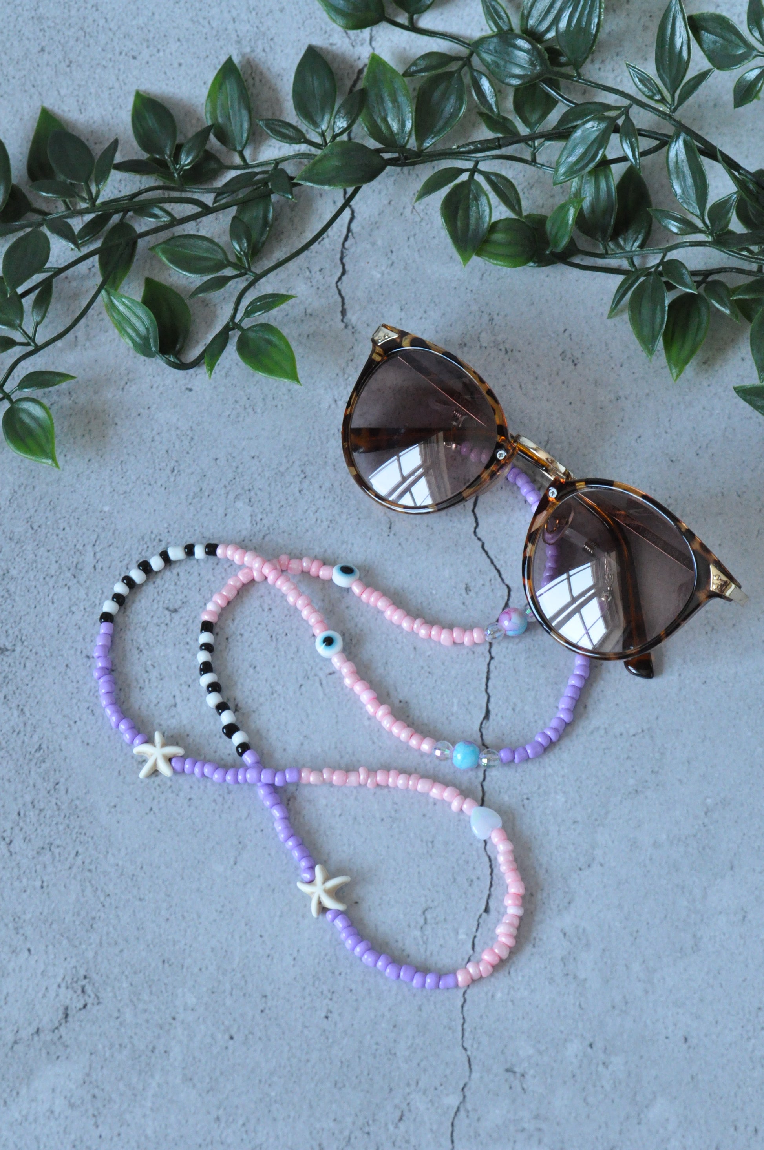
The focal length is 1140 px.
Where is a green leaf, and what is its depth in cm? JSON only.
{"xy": [229, 107], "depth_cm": 38.7}
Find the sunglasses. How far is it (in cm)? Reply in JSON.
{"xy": [573, 522], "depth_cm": 35.6}
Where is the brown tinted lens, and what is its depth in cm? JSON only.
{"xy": [610, 570], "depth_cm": 35.2}
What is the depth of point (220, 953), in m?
0.348
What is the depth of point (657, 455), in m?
0.382
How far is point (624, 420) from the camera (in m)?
0.384
